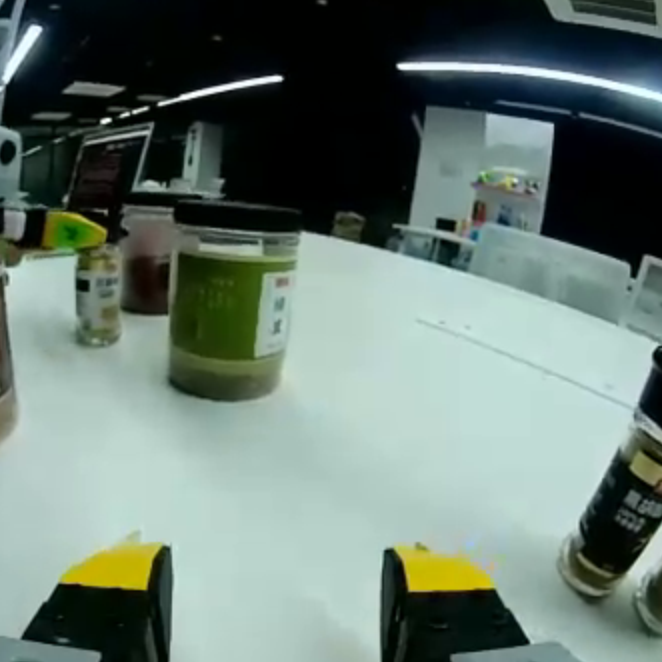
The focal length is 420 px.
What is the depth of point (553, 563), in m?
0.15
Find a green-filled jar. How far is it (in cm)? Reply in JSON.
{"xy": [237, 249], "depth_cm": 23.2}
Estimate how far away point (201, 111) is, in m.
4.81
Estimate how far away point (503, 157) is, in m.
3.33
